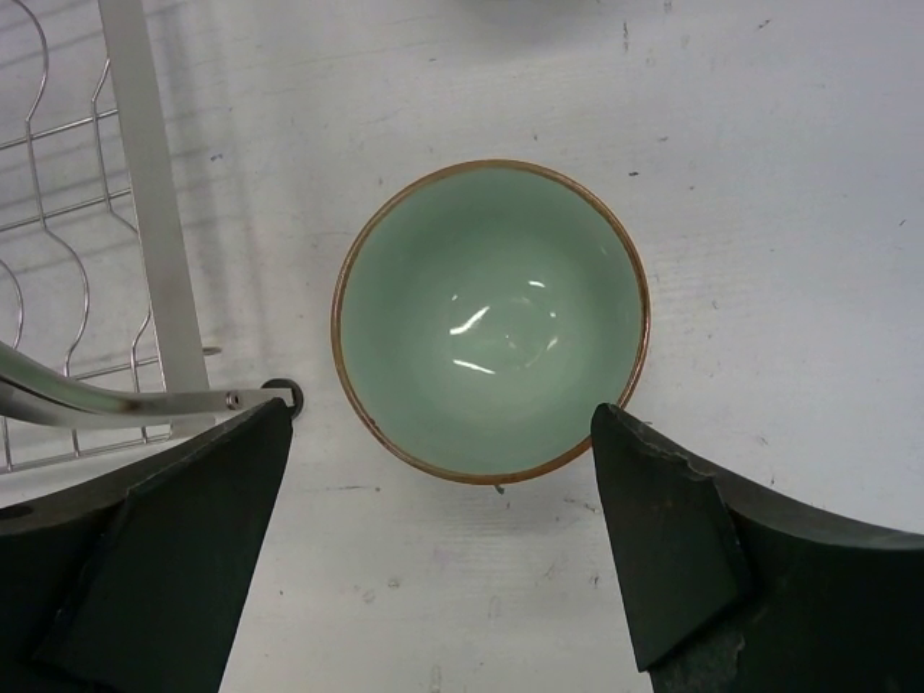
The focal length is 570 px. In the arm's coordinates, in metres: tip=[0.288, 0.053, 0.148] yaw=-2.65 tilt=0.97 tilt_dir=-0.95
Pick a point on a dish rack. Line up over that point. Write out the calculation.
Dish rack: at (104, 412)
Spot straight below the gripper: (492, 409)
Gap right in the picture ≈ -0.106 m
Gap up in the picture ≈ 0.000 m
Picture right, in the arm's axes = (cos(yaw), sin(yaw)) = (cos(-2.65), sin(-2.65)) = (-0.882, -0.472)
Picture up, in the arm's axes = (-sin(yaw), cos(yaw)) = (0.472, -0.882)
Move = gap right · picture right + gap up · picture up = -0.106 · (-0.882, -0.472) + 0.000 · (0.472, -0.882) = (0.093, 0.050) m
New position = tip + move = (0.288, 0.053) + (0.093, 0.050) = (0.381, 0.103) m
Distance to move = √(0.093² + 0.050²) = 0.106 m
Lined up before moving (within 0.02 m)? 0.106 ≥ 0.02, so no
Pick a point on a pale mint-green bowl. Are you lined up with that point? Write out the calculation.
Pale mint-green bowl: at (493, 314)
Spot straight below the gripper: (492, 409)
Gap right in the picture ≈ -0.003 m
Gap up in the picture ≈ 0.046 m
Picture right, in the arm's axes = (cos(yaw), sin(yaw)) = (cos(-2.65), sin(-2.65)) = (-0.882, -0.472)
Picture up, in the arm's axes = (-sin(yaw), cos(yaw)) = (0.472, -0.882)
Move = gap right · picture right + gap up · picture up = -0.003 · (-0.882, -0.472) + 0.046 · (0.472, -0.882) = (0.024, -0.039) m
New position = tip + move = (0.288, 0.053) + (0.024, -0.039) = (0.312, 0.014) m
Distance to move = √(0.024² + (-0.039)²) = 0.046 m
Lined up (within 0.02 m)? 0.046 ≥ 0.02, so no
